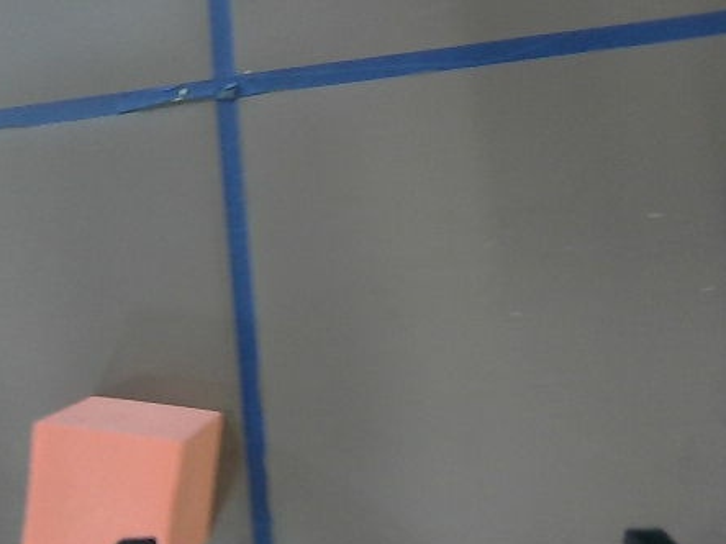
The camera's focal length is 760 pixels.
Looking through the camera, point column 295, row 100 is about 34.0cm away.
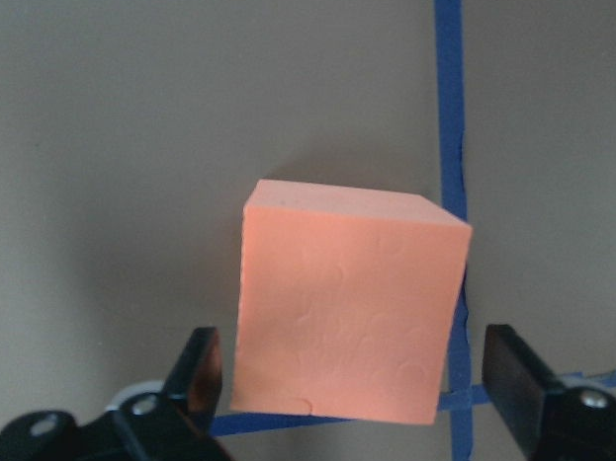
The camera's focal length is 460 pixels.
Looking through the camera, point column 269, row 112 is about 17.7cm away.
